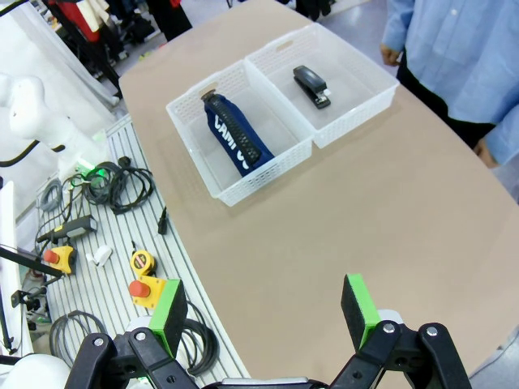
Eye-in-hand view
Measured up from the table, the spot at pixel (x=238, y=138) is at 7 centimeters.
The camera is 50 centimeters above the table.
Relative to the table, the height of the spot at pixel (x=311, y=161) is 0 centimeters.
